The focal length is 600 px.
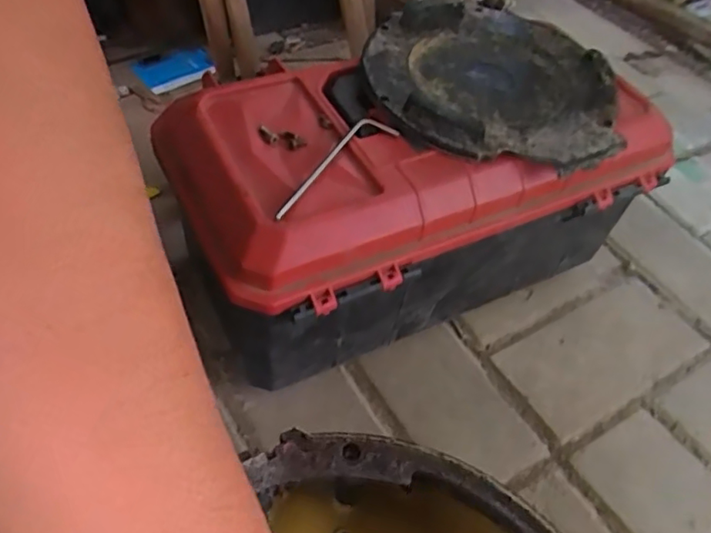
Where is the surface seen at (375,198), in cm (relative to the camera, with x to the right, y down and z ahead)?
(1.2, -4.2, 36.8)

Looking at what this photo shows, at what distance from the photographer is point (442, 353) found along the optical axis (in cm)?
50.7

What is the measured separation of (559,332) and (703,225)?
0.252m

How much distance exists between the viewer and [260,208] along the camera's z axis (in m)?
0.347

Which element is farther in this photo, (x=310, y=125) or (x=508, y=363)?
(x=508, y=363)

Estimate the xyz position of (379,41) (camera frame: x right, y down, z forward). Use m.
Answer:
(0.018, -0.173, 0.466)

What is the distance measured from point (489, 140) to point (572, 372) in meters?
0.224

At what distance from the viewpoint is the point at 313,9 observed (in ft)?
2.651

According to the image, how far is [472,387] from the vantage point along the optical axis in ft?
1.604

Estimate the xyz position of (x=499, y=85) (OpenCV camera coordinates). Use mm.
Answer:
(108, -135, 452)

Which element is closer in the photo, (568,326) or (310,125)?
(310,125)

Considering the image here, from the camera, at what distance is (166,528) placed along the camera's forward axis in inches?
4.20

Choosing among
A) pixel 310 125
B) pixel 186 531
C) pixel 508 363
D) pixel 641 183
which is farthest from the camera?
pixel 508 363

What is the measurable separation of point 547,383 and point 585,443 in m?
0.054

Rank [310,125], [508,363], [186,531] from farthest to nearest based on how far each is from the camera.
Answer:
[508,363] > [310,125] > [186,531]

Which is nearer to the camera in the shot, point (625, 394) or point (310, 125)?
point (310, 125)

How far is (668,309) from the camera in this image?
1.863 ft

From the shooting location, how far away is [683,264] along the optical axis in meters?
0.605

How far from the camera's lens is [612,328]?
546 mm

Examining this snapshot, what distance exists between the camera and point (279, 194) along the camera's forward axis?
1.166 feet

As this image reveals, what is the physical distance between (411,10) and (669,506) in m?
0.423

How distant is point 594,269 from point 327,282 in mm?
329

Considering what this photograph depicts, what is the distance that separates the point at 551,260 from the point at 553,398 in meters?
0.114
